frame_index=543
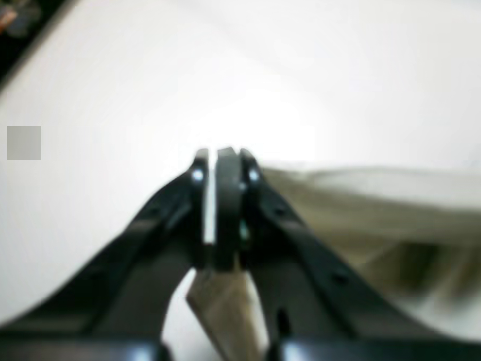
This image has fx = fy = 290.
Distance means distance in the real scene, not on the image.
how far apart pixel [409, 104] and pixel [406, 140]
~43 mm

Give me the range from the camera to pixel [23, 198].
It's about 244 mm away.

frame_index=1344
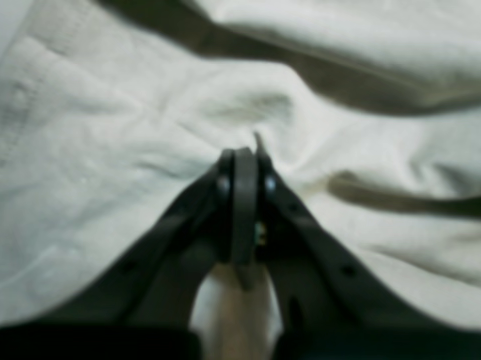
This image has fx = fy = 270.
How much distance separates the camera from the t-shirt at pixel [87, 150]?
Approximately 122 mm.

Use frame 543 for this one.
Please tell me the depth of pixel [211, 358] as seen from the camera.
It's roughly 183 mm from the lens.

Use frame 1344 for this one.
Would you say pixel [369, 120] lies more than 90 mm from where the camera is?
yes

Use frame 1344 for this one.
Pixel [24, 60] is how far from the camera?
Somewhere near 113 mm.

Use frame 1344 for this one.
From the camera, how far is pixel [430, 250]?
Around 133 mm.

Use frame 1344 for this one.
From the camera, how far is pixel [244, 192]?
That's 95 mm.

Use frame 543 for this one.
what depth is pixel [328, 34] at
The depth is 340 mm.

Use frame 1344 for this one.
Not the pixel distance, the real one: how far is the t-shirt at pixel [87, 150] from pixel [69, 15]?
roughly 56 mm

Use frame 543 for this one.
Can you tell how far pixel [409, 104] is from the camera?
285 mm.

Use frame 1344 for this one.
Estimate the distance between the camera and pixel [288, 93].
123 mm from the camera.

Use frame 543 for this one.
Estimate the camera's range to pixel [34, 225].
231 mm or so.

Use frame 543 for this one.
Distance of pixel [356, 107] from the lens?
Pixel [356, 107] sits about 285 mm away.

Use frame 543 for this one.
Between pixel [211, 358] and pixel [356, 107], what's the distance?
My estimate is 246 mm.

